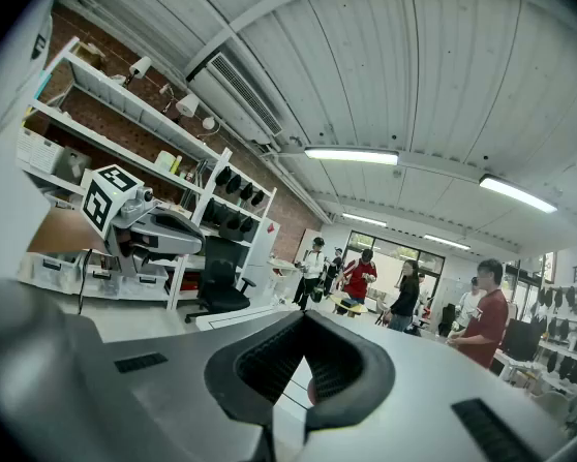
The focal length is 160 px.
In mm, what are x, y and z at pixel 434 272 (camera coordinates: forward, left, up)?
(3837, -4849, -1369)

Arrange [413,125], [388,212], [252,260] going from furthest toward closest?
[388,212] > [252,260] > [413,125]

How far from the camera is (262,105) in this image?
171.4 cm

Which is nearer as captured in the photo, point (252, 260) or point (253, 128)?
point (253, 128)

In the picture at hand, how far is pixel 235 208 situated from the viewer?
83.37 inches

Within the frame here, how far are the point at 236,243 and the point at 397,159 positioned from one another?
2.335 metres

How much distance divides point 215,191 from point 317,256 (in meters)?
2.046

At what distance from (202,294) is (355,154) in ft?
8.013

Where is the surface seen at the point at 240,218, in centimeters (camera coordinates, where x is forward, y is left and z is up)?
(212.4, 66.2, 17.2)

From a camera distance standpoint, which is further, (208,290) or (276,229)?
(276,229)

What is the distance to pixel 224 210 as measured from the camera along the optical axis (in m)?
1.936

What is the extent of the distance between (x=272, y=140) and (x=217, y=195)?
50.71 inches

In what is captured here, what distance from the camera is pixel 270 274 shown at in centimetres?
341.1

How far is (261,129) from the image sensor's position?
6.908 ft

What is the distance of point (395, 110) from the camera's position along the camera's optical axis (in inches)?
48.28

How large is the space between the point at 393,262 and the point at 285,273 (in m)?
3.703

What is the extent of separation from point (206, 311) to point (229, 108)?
9.105 ft

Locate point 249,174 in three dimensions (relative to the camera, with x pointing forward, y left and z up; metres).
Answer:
(2.946, 0.764, 1.107)

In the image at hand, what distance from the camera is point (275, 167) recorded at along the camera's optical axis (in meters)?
2.997

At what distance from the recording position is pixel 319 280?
2.689 metres

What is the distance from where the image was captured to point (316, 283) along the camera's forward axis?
267.2 centimetres

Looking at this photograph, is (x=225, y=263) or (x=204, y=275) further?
(x=225, y=263)

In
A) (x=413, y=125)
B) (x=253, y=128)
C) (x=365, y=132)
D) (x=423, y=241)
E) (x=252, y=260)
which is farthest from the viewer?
(x=423, y=241)
